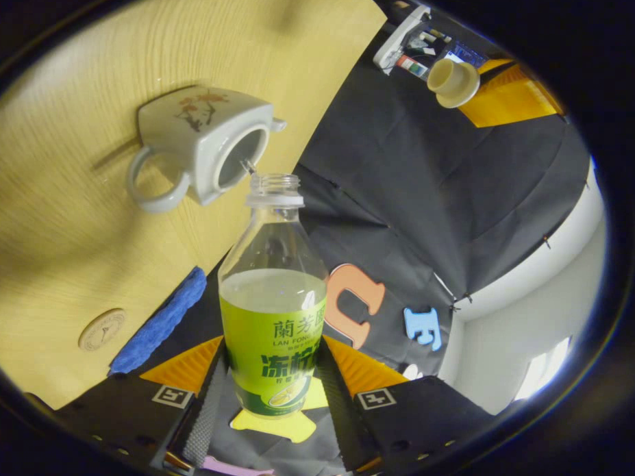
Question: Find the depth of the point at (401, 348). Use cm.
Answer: 88.9

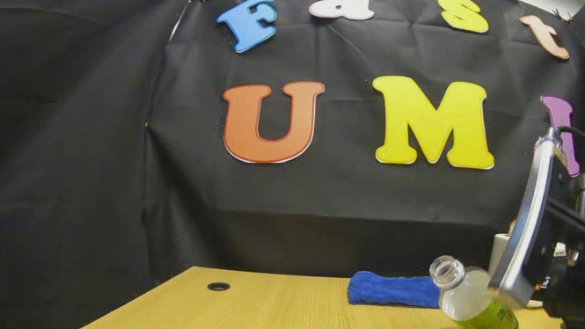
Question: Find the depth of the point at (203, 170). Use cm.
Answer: 83.7

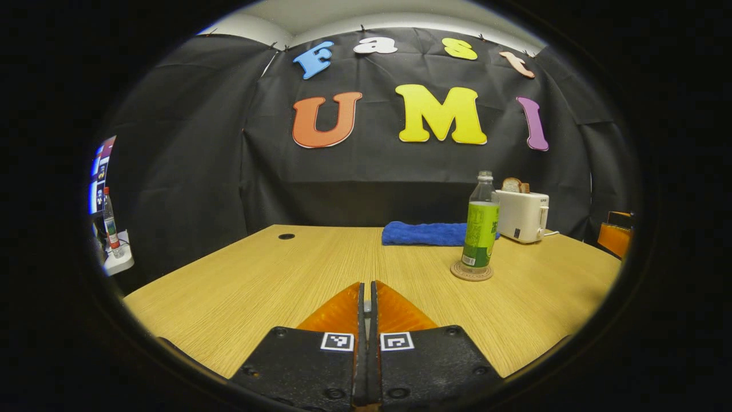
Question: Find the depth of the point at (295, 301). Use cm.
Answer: 21.8

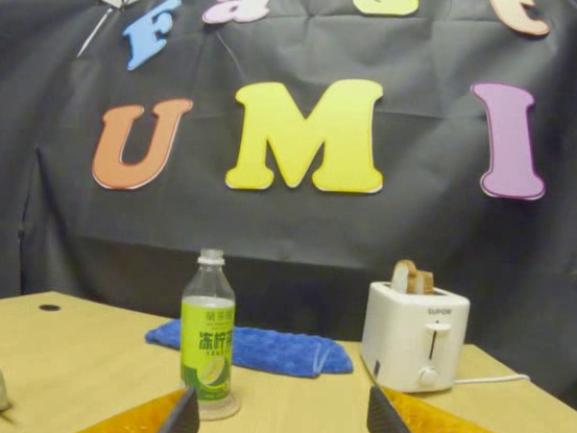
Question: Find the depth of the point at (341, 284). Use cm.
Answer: 66.4

